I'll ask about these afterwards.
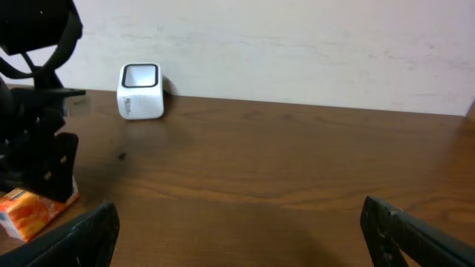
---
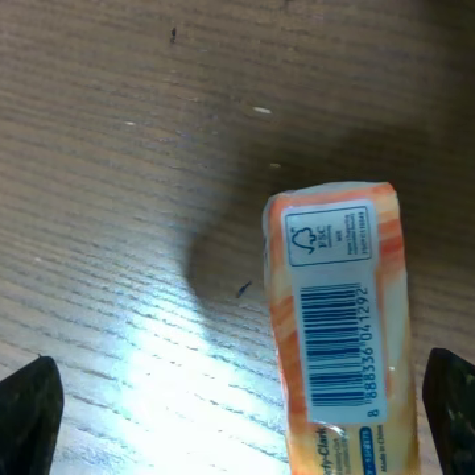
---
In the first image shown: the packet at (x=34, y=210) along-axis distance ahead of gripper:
12.5 centimeters
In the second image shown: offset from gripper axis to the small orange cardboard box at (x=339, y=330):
right by 2.1 centimeters; up by 1.8 centimeters
